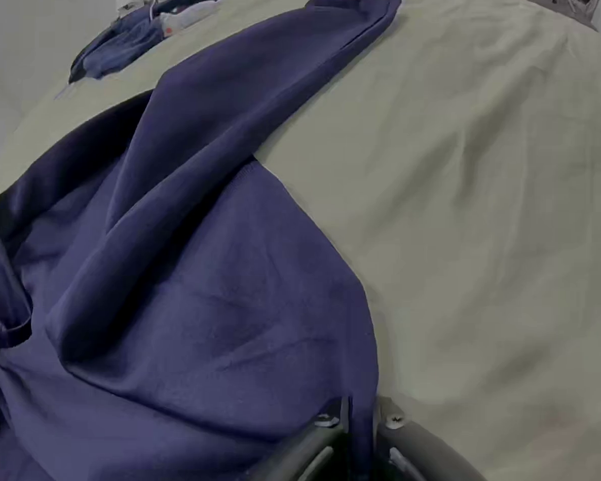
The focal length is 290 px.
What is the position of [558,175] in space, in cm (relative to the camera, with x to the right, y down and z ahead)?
(16.1, -4.9, 13.1)

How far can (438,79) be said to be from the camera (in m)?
0.192

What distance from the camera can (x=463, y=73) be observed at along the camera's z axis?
0.190 meters

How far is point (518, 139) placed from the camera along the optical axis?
0.150m

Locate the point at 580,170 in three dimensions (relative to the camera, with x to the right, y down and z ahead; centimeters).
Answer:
(18.4, -5.7, 12.8)

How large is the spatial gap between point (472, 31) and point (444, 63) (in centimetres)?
11.5

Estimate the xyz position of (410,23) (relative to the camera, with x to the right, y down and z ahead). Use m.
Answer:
(0.106, -0.252, 0.255)

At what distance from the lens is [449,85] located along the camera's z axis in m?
0.186

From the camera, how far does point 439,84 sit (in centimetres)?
18.9

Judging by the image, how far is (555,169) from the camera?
0.437 ft

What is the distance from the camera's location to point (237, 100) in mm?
213

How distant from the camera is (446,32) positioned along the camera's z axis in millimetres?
236

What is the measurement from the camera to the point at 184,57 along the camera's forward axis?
1.056 feet
